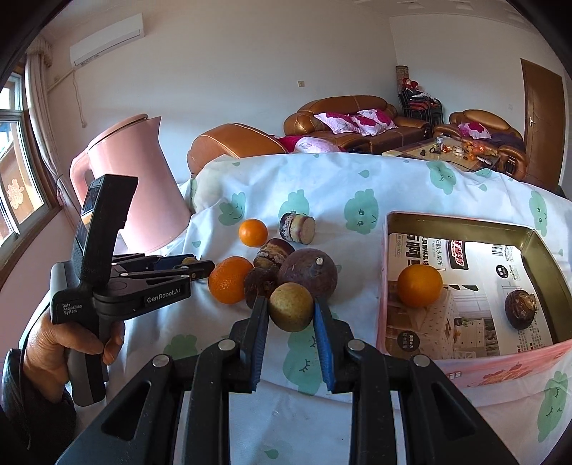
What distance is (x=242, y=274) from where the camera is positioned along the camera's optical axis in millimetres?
188

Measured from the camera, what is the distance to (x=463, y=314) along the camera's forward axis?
0.138m

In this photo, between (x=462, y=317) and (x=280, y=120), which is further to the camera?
(x=280, y=120)

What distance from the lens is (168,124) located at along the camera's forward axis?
167.8 cm

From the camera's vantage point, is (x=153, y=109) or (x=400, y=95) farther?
(x=400, y=95)

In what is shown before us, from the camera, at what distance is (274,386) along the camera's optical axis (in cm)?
13.3

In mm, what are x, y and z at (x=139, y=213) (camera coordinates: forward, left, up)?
(282, 232, 51)

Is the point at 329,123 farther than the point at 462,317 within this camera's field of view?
Yes

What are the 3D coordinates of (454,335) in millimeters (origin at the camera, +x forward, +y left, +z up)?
(128, -132, -71)

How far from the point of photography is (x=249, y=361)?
7.2cm

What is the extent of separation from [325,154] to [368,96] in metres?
3.353

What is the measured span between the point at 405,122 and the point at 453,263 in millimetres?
3443

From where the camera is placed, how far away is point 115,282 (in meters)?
0.125

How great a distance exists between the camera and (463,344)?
11.8 centimetres

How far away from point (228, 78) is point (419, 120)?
111.00 inches

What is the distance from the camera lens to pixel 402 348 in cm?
13.4

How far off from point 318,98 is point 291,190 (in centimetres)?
288.1

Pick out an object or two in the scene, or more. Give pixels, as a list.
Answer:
- open box (529, 247)
